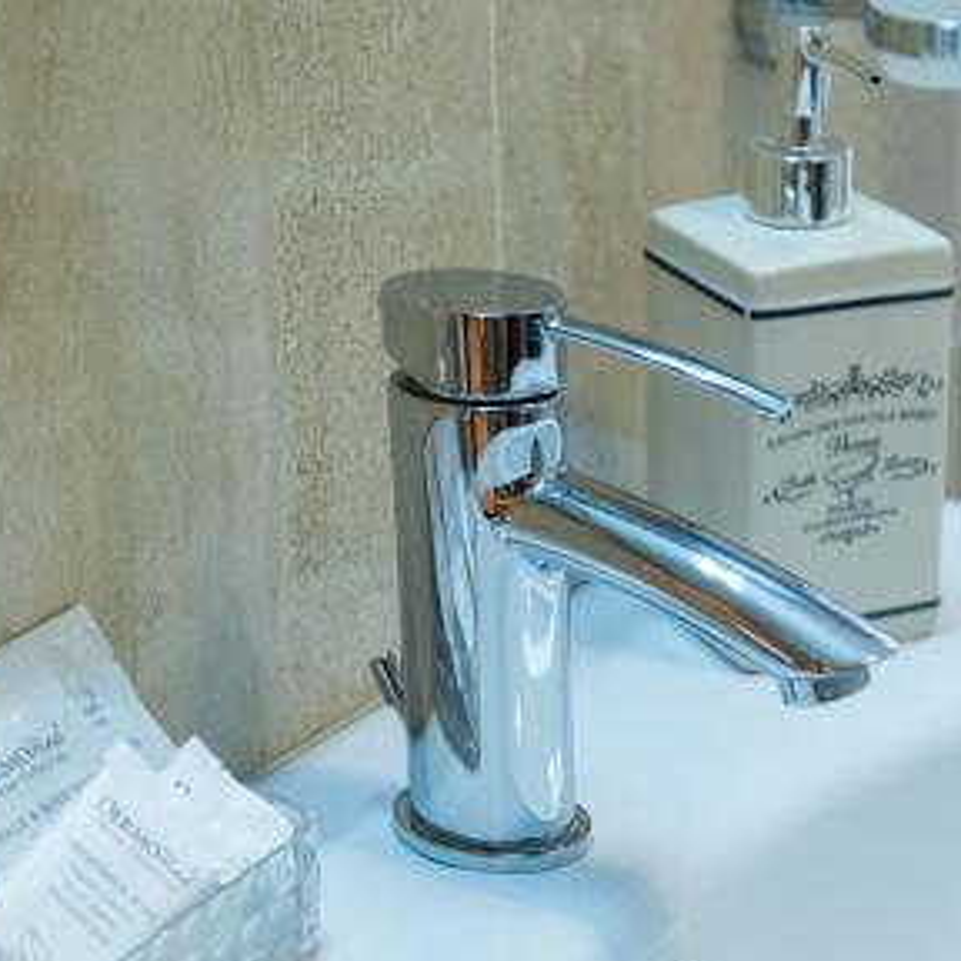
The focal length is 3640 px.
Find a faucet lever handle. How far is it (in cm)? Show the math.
Position in the image: (672, 365)
Opposite edges: (548, 322), (792, 408)
Span in pixels = sqrt((792 - 548)^2 + (408 - 322)^2) = 259 px
Real span: about 6.3 cm
Distance from the camera = focal length * real span / span in pixels = 3640 * 6.3 / 259 = 88.5 cm
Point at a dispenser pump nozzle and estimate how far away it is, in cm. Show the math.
Position in the image: (802, 138)
Opposite edges: (789, 228), (822, 28)
Span in pixels = sqrt((822 - 789)^2 + (228 - 28)^2) = 203 px
Real span: about 5.9 cm
Distance from the camera = focal length * real span / span in pixels = 3640 * 5.9 / 203 = 105.8 cm
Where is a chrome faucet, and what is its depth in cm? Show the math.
Position in the image: (532, 565)
Opposite edges: (492, 271), (585, 845)
Span in pixels = sqrt((585 - 492)^2 + (845 - 271)^2) = 581 px
Real span: about 14.6 cm
Distance from the camera = focal length * real span / span in pixels = 3640 * 14.6 / 581 = 91.5 cm
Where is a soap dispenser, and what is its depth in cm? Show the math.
Position in the image: (815, 348)
Opposite edges: (789, 28), (855, 608)
Span in pixels = sqrt((855 - 789)^2 + (608 - 28)^2) = 584 px
Real span: about 17.0 cm
Distance from the camera = focal length * real span / span in pixels = 3640 * 17.0 / 584 = 106.0 cm
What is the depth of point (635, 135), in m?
1.115
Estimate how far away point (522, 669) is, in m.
0.935
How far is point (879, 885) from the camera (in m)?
1.028
